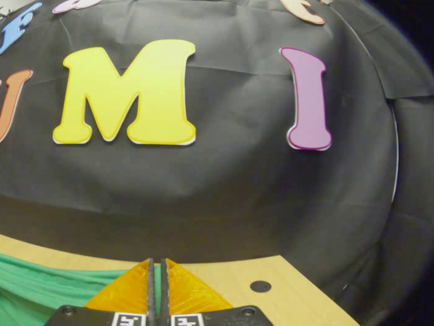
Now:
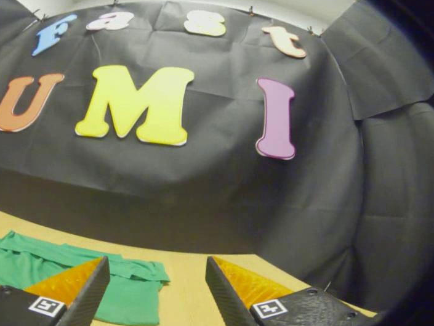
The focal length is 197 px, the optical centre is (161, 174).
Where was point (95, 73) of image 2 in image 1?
[66, 61]
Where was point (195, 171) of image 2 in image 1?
[211, 178]
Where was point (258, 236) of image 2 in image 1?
[287, 237]
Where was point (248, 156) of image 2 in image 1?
[277, 151]
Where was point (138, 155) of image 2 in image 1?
[133, 163]
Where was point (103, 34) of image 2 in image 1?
[73, 14]
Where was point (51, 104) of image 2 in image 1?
[22, 108]
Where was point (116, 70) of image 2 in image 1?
[91, 54]
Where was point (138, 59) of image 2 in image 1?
[118, 36]
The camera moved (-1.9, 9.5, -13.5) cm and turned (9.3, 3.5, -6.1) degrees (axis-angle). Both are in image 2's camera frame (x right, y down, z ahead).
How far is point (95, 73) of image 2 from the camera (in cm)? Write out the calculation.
Same point in image 1: (66, 61)
Lens distortion: too large to triangulate
Depth ≈ 59.7 cm
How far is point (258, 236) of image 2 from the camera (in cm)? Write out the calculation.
Same point in image 1: (287, 237)
Lens distortion: too large to triangulate
Depth ≈ 56.0 cm
